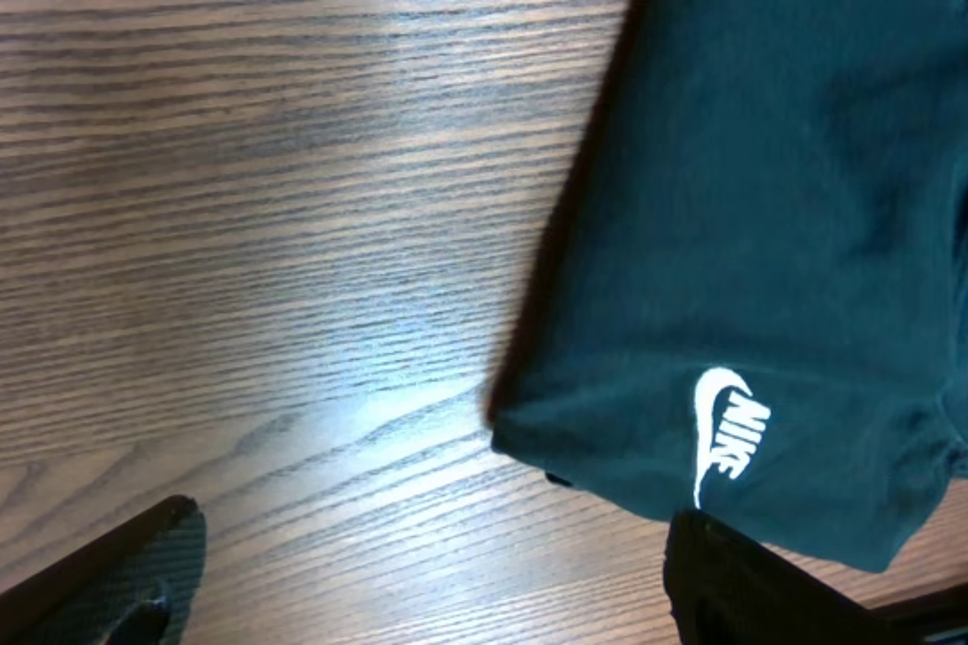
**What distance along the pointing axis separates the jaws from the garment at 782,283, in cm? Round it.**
9 centimeters.

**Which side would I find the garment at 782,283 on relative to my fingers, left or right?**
The answer is right.

